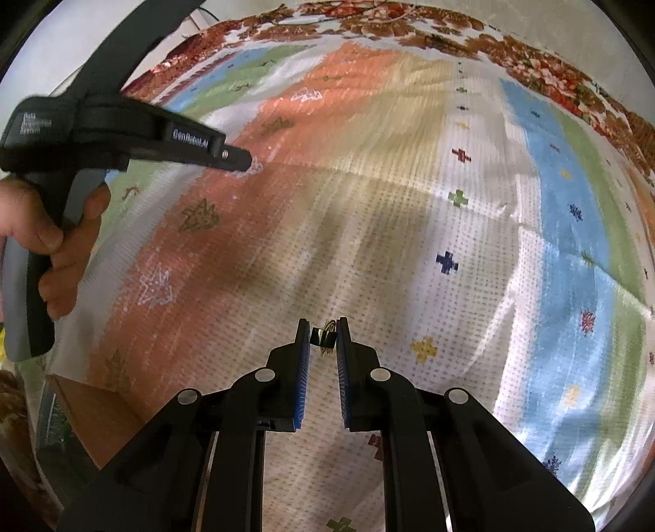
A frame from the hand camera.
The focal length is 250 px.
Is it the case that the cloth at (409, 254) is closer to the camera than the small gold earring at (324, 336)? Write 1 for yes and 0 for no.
0
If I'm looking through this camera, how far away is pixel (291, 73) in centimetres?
31.0 cm
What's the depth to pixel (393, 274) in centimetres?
15.1 cm
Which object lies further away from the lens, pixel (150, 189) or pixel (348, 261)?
pixel (150, 189)
